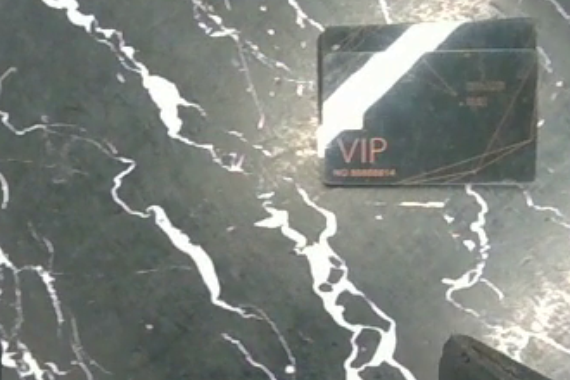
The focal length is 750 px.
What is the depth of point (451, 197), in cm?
31.1
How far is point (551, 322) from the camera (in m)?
0.308
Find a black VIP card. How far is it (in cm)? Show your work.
Position in the image: (425, 82)
Edge pixels: (320, 107), (536, 100)
Apparent span = √((536 − 320)² + (107 − 100)²) = 216 px
True span ≈ 8.6 cm
Distance from the camera = focal length × true span / apparent span = 750 × 8.6 / 216 = 29.9 cm
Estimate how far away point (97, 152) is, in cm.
32.9
